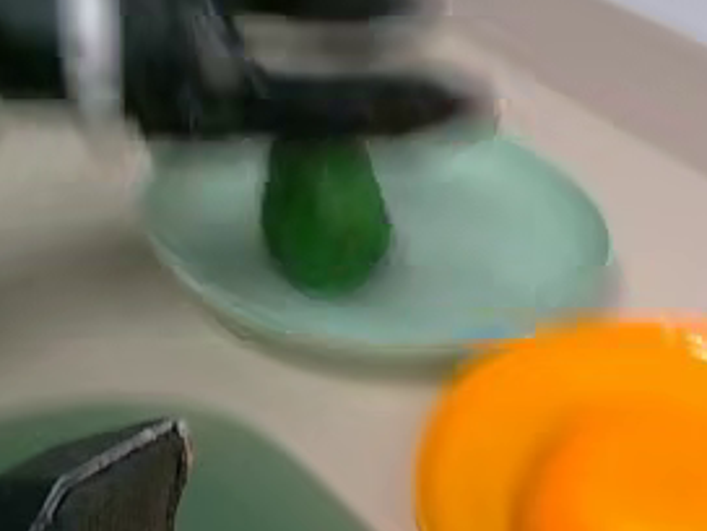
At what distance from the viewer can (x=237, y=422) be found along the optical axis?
0.346 meters

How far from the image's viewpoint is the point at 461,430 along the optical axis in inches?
13.01

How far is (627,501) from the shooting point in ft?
0.891

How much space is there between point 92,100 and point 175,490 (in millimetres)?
219

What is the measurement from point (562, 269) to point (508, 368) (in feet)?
0.324

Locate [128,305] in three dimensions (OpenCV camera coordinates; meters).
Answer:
(-0.086, 0.016, 0.404)

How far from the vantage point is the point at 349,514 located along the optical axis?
1.017 ft

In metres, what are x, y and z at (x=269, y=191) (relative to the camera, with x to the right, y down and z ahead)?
(-0.032, -0.028, 0.413)

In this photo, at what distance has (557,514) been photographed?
0.899ft

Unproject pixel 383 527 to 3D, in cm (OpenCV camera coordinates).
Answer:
(0.9, 7.9, 30.6)

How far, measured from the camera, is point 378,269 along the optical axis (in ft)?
1.448

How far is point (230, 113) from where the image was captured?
308mm

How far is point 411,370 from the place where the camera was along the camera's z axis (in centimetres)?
37.8

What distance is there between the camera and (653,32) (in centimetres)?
78.3
